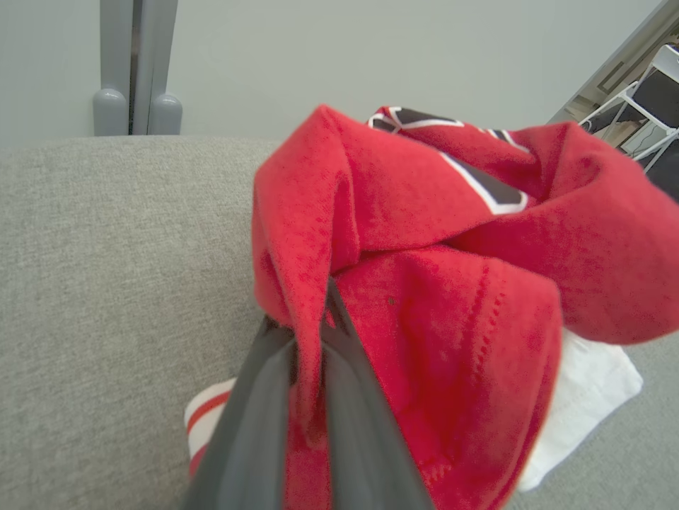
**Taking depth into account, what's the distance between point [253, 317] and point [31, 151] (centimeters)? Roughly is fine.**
18 cm

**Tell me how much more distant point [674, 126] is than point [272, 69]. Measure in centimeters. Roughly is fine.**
164 cm

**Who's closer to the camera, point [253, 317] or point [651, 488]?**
point [253, 317]

